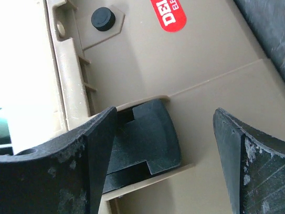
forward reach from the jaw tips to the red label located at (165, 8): 12.1 centimeters.
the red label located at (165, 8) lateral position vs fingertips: Right by 0.2 centimeters.
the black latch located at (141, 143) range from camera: 14.5 centimeters.
